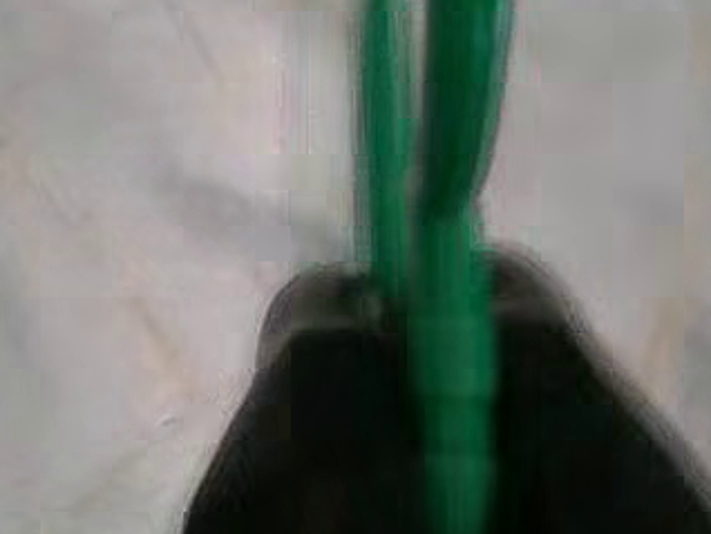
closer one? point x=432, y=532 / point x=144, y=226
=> point x=432, y=532
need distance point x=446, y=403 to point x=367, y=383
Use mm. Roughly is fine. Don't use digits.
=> six millimetres
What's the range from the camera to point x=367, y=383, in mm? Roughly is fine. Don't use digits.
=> sixty-nine millimetres
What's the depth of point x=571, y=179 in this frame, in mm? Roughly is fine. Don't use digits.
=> eight hundred fifty-six millimetres
